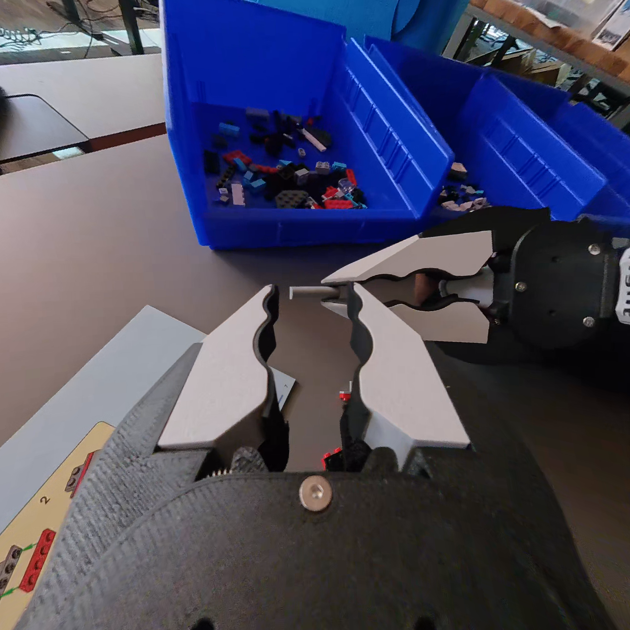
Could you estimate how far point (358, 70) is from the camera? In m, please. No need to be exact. About 0.31m.
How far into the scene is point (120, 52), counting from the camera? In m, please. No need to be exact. About 1.96m from the camera.
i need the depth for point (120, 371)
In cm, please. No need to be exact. Depth: 17cm.
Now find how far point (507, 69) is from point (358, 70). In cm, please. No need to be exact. Somewhere around 273cm.
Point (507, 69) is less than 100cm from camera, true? no
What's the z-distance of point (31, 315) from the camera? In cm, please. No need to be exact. Looks like 18cm.
